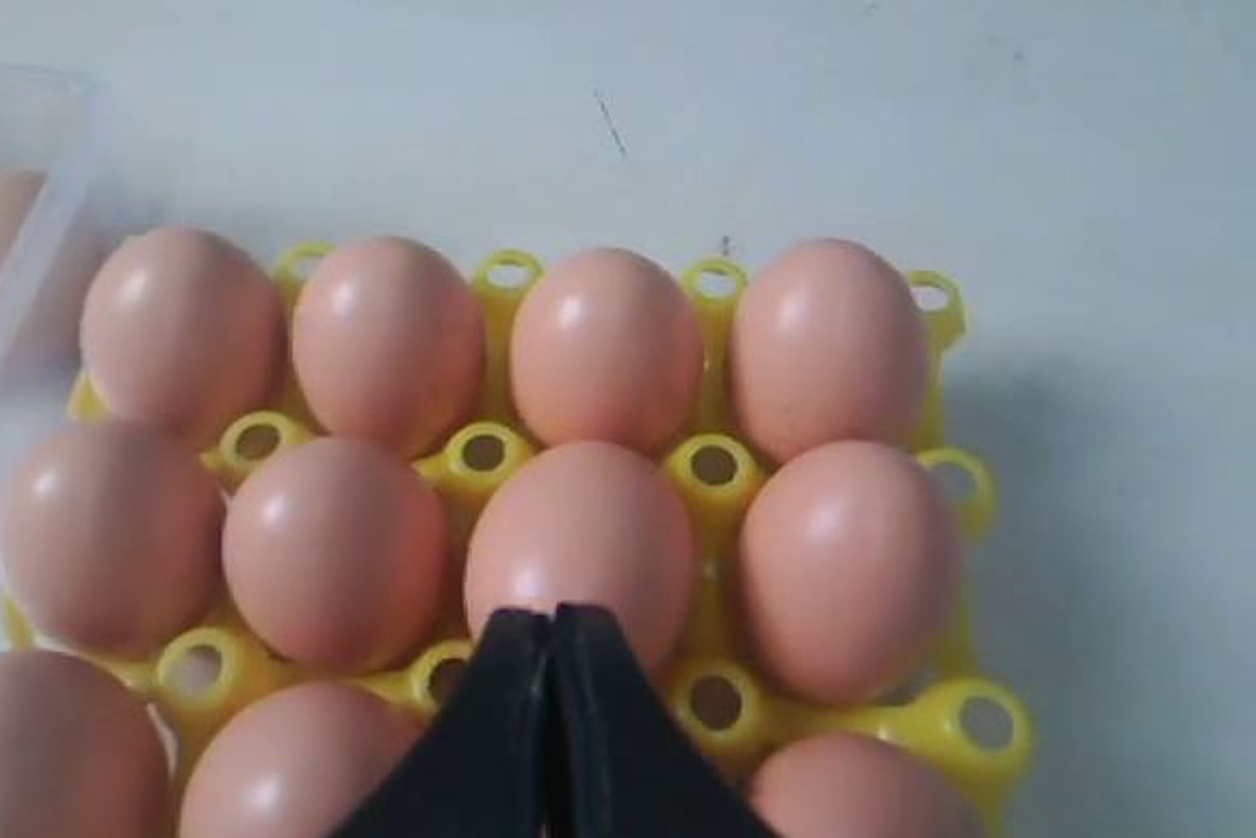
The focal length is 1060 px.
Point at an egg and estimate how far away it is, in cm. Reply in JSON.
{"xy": [585, 525], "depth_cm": 18.9}
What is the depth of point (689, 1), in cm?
35.6
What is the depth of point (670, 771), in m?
0.083
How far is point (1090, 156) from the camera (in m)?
0.317
